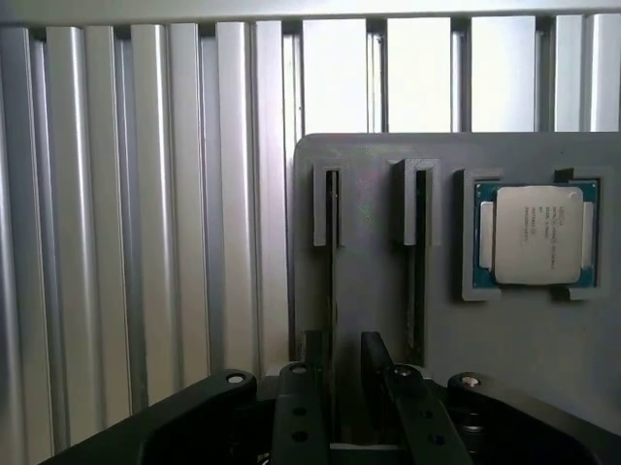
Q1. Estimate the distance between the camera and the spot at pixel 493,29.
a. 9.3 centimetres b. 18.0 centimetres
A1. b

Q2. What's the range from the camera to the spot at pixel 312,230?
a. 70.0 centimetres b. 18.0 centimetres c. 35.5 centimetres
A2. b

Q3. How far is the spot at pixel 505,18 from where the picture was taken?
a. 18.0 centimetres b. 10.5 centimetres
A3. a

